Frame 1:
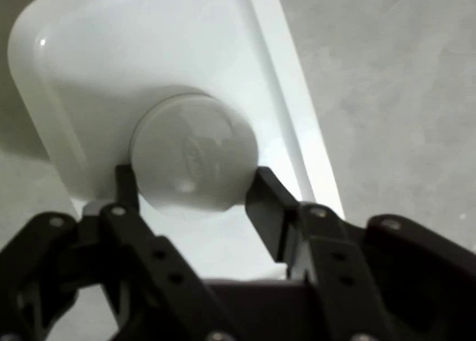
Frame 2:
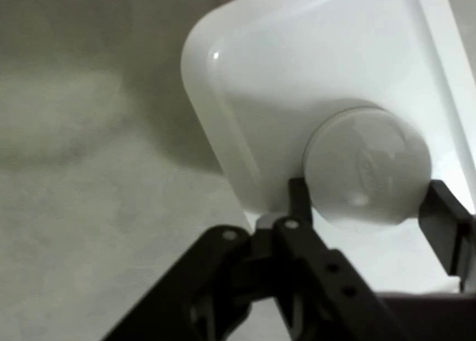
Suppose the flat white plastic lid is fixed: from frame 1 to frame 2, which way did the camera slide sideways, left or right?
Left.

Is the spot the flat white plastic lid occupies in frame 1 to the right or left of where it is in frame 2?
Left.

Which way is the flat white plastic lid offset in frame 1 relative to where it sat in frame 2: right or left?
Left.

